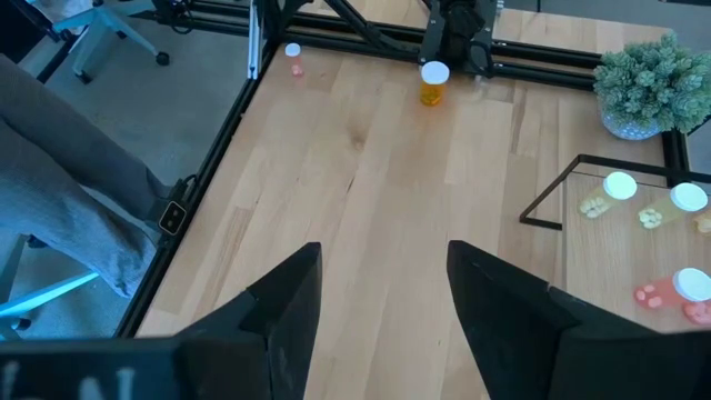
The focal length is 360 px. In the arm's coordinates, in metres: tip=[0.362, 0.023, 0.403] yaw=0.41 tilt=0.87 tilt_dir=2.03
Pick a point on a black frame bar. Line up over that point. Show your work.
Black frame bar: at (678, 176)
Spot straight below the gripper: (380, 362)
Gap right in the image ≈ 0.312 m
Gap up in the image ≈ 0.160 m
Image right, in the arm's axes = (cos(yaw), sin(yaw)) = (cos(0.41), sin(0.41)) = (0.917, 0.399)
Image up, in the arm's axes = (-sin(yaw), cos(yaw)) = (-0.399, 0.917)
Move = gap right × image right + gap up × image up = 0.312 × (0.917, 0.399) + 0.160 × (-0.399, 0.917) = (0.222, 0.271) m
Goal = tip + move = (0.362, 0.023) + (0.222, 0.271) = (0.584, 0.294) m
Distance to move = √(0.222² + 0.271²) = 0.350 m
Lined up before the move (within 0.02 m)? 0.350 ≥ 0.02, so no
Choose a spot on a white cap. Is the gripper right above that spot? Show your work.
White cap: at (692, 281)
Spot straight below the gripper: (380, 362)
Gap right in the image ≈ 0.260 m
Gap up in the image ≈ 0.045 m
Image right, in the arm's axes = (cos(yaw), sin(yaw)) = (cos(0.41), sin(0.41)) = (0.917, 0.399)
Image up, in the arm's axes = (-sin(yaw), cos(yaw)) = (-0.399, 0.917)
Move = gap right × image right + gap up × image up = 0.260 × (0.917, 0.399) + 0.045 × (-0.399, 0.917) = (0.220, 0.145) m
Goal = tip + move = (0.362, 0.023) + (0.220, 0.145) = (0.582, 0.168) m
Distance to move = √(0.220² + 0.145²) = 0.263 m
Lined up (within 0.02 m)? 0.263 ≥ 0.02, so no
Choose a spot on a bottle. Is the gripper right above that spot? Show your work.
Bottle: at (616, 190)
Spot straight below the gripper: (380, 362)
Gap right in the image ≈ 0.226 m
Gap up in the image ≈ 0.131 m
Image right, in the arm's axes = (cos(yaw), sin(yaw)) = (cos(0.41), sin(0.41)) = (0.917, 0.399)
Image up, in the arm's axes = (-sin(yaw), cos(yaw)) = (-0.399, 0.917)
Move = gap right × image right + gap up × image up = 0.226 × (0.917, 0.399) + 0.131 × (-0.399, 0.917) = (0.155, 0.210) m
Goal = tip + move = (0.362, 0.023) + (0.155, 0.210) = (0.517, 0.233) m
Distance to move = √(0.155² + 0.210²) = 0.261 m
Lined up (within 0.02 m)? 0.261 ≥ 0.02, so no
